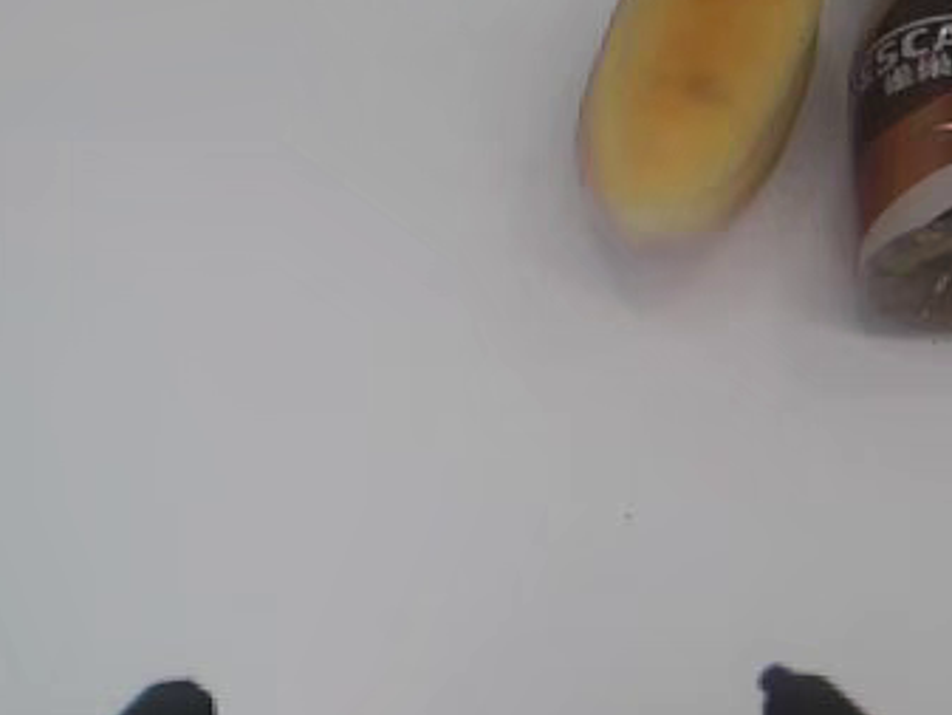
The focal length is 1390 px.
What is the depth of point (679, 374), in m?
0.401
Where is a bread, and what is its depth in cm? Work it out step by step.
Location: (704, 63)
Endpoints: (607, 32), (800, 104)
Apparent size = sqrt((800 - 607)**2 + (104 - 32)**2) = 206 px
Actual size ~ 5.7 cm
Depth = focal length * actual size / apparent size = 1390 * 5.7 / 206 = 38.5 cm
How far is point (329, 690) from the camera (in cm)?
36.8
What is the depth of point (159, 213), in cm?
43.4
